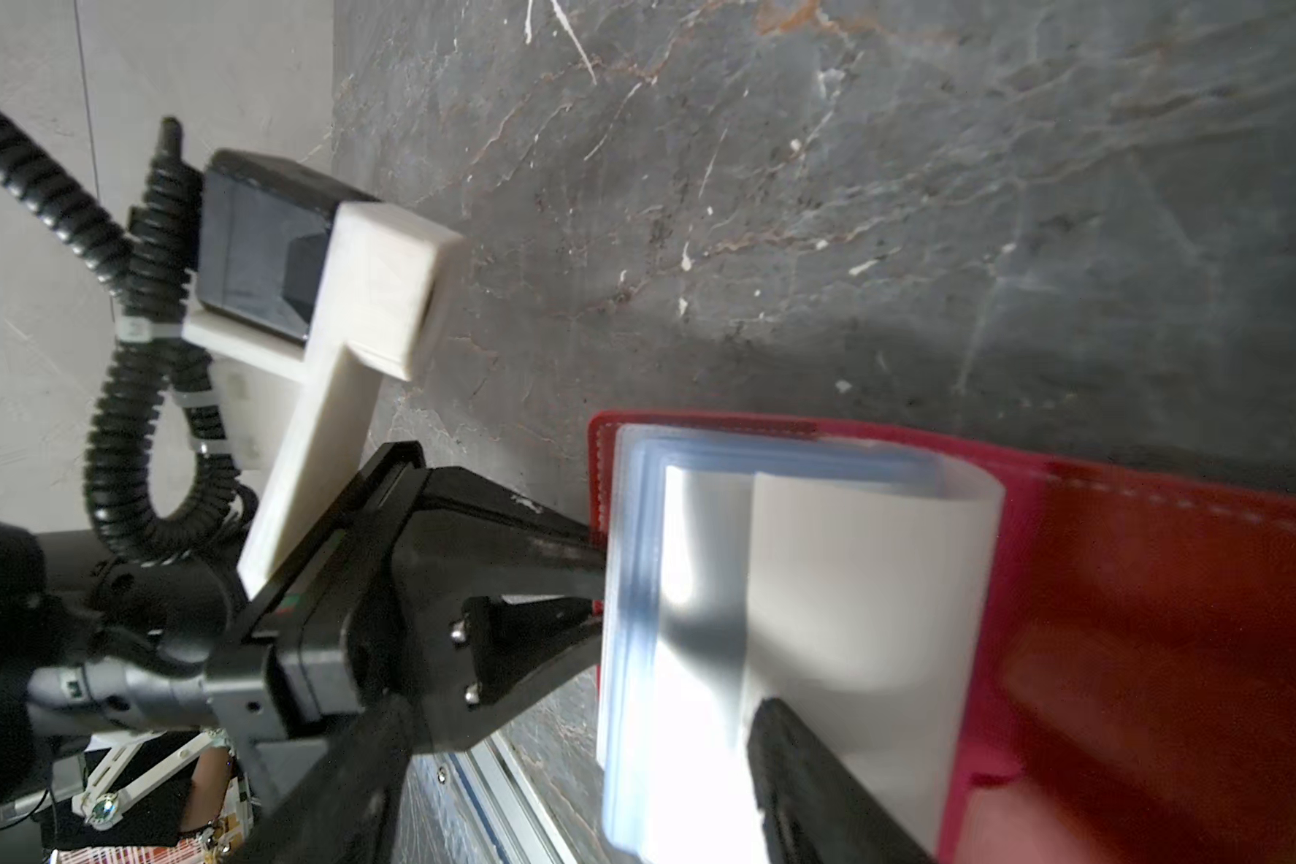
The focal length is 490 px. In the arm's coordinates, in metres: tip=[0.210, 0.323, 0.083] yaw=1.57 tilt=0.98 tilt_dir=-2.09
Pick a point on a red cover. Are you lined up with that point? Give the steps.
Red cover: at (1134, 746)
Going straight down, the gripper lands at: (628, 691)
Offset right in the picture ≈ 0.067 m
Offset up in the picture ≈ 0.003 m
Picture right, in the arm's axes = (cos(yaw), sin(yaw)) = (cos(1.57), sin(1.57)) = (0.001, 1.000)
Picture up, in the arm's axes = (-sin(yaw), cos(yaw)) = (-1.000, 0.001)
Move = offset right × picture right + offset up × picture up = 0.067 × (0.001, 1.000) + 0.003 × (-1.000, 0.001) = (-0.003, 0.067) m
Target = tip + move = (0.210, 0.323) + (-0.003, 0.067) = (0.207, 0.390) m
Distance to move = √((-0.003)² + 0.067²) = 0.067 m
Lined up (within 0.02 m)? 0.067 ≥ 0.02, so no
